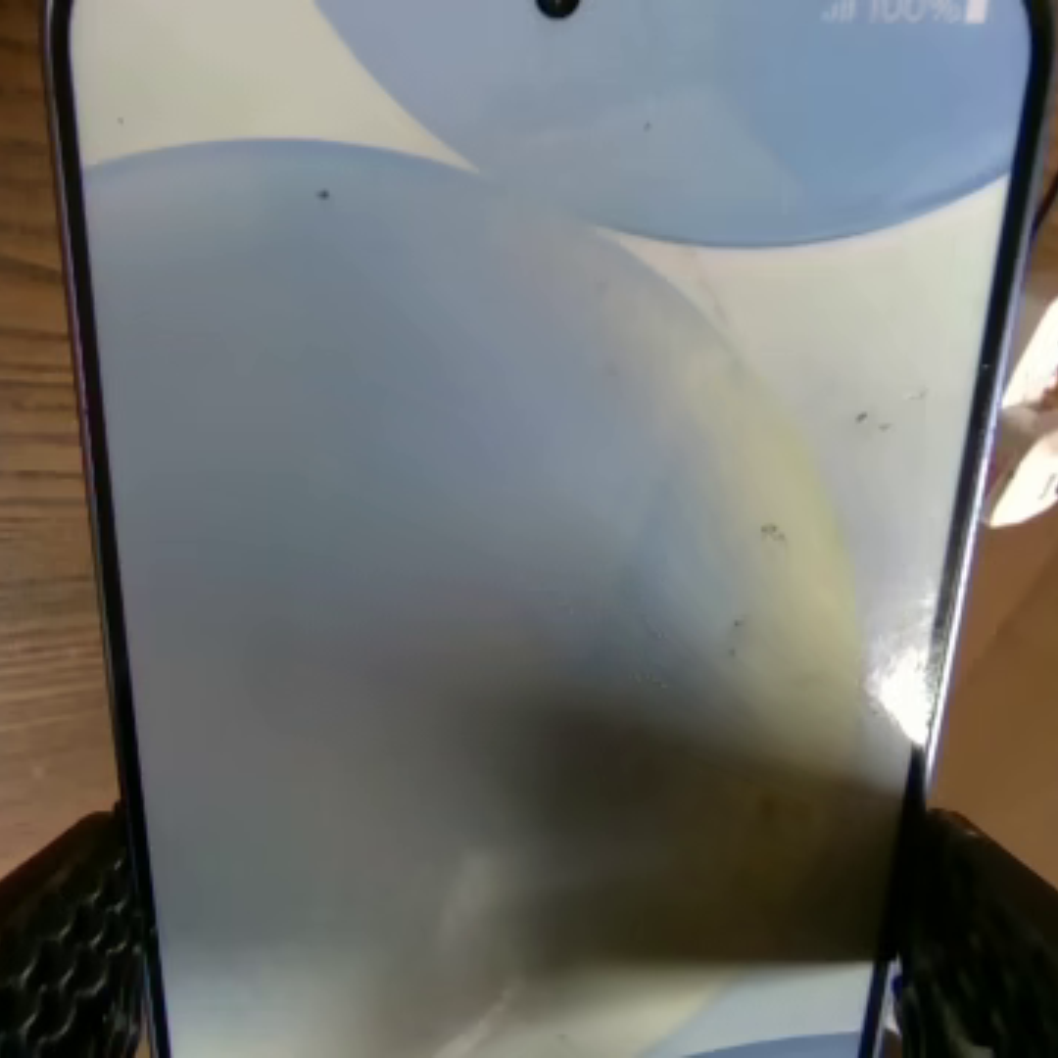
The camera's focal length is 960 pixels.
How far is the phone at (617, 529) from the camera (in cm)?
8.1
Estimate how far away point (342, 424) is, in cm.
7.8
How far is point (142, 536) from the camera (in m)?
0.080
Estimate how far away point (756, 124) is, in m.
0.071
